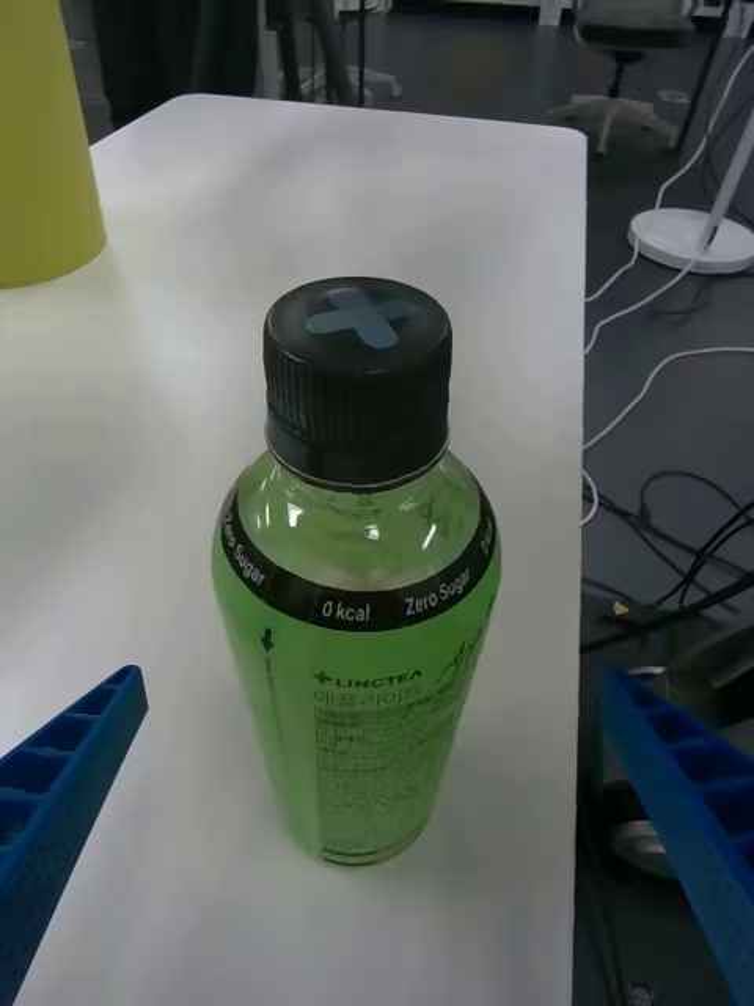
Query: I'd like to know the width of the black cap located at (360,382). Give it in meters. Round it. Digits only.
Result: 0.03
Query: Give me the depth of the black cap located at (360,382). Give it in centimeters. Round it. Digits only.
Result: 9
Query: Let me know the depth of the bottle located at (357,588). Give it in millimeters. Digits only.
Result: 109
